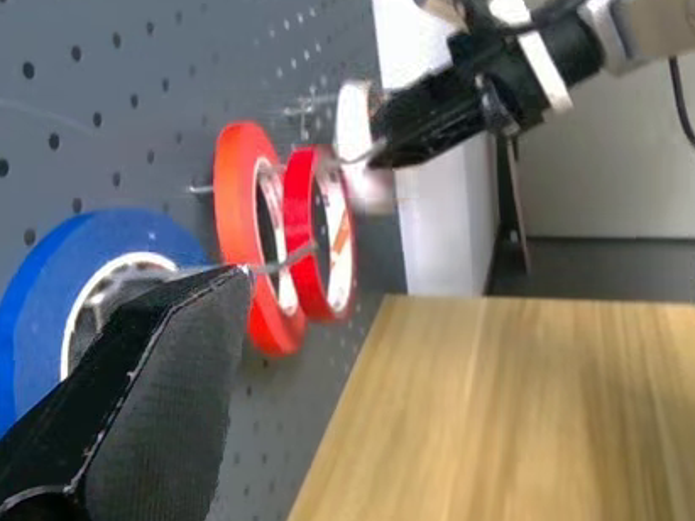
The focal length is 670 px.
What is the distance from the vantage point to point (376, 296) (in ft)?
1.923

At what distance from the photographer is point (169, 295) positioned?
3.38 inches

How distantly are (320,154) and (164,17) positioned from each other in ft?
0.326

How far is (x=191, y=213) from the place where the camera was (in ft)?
1.042

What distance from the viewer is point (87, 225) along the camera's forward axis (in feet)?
0.761

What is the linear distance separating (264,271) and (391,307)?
0.309 meters

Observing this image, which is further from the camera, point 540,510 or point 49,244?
point 540,510

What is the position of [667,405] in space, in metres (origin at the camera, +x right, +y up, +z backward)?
(0.215, -0.099, -0.431)

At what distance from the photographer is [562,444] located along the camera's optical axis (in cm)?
42.1

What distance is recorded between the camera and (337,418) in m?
0.479

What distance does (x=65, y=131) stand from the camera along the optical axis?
239 millimetres

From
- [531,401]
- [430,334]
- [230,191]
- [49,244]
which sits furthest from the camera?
[430,334]

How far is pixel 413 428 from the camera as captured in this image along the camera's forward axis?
18.00 inches

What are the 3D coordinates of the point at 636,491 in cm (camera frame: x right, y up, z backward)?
(16.9, -13.6, -37.9)

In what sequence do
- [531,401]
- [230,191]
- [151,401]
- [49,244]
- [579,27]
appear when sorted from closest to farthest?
[151,401]
[49,244]
[230,191]
[579,27]
[531,401]

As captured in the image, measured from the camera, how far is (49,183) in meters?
0.231

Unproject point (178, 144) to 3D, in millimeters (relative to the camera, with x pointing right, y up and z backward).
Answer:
(-75, 52, -304)

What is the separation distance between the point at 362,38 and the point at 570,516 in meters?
0.403

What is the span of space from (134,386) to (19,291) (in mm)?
158

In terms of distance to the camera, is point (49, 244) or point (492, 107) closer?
point (49, 244)

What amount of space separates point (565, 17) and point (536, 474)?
10.67 inches

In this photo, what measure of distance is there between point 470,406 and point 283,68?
10.28 inches
